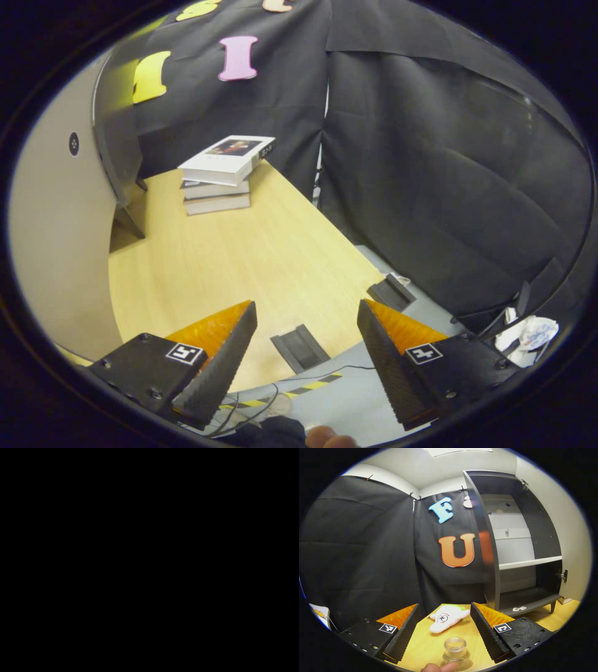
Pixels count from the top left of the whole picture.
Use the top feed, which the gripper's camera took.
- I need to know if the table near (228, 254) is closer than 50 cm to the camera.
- Yes
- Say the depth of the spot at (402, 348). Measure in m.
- Approx. 0.073 m
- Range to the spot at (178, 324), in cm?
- Approx. 22.4 cm
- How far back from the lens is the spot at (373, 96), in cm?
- Approx. 62.4 cm
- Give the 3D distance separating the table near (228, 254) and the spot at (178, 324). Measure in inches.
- Approx. 6.4 in
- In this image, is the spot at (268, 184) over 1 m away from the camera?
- No
